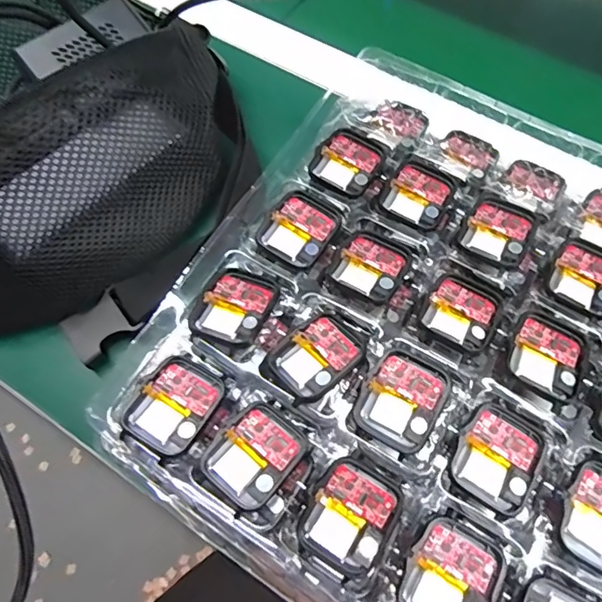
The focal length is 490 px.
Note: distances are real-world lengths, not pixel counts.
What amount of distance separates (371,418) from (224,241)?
0.405 ft

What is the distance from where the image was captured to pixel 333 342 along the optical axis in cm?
24.7

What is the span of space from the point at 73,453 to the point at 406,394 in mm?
946

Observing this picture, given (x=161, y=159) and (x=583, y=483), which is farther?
(x=161, y=159)

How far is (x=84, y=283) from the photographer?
30.8cm

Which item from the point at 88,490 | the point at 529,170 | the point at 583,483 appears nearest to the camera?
the point at 583,483

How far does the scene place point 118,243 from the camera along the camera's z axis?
0.309 m

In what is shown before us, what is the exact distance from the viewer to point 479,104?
0.308m

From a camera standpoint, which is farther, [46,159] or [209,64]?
[209,64]

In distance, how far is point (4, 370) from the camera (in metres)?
0.312

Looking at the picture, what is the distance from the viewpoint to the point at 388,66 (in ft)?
1.045

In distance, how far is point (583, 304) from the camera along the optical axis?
248 millimetres

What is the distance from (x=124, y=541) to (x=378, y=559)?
903 millimetres

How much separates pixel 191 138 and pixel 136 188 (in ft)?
0.154

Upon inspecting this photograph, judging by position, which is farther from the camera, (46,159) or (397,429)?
(46,159)

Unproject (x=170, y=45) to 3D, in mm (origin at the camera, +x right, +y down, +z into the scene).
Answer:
(-83, -166, 319)

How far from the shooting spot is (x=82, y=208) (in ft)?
0.943

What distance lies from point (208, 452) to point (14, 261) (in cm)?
15.6

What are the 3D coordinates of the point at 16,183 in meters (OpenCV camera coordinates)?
(-0.145, -0.061, 0.262)

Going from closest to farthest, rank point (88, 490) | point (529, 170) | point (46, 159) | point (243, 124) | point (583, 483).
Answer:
point (583, 483), point (46, 159), point (529, 170), point (243, 124), point (88, 490)

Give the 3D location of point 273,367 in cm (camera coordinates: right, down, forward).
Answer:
(-1.3, 3.3, 24.9)

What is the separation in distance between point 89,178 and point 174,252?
0.068 meters

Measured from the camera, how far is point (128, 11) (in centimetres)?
31.1
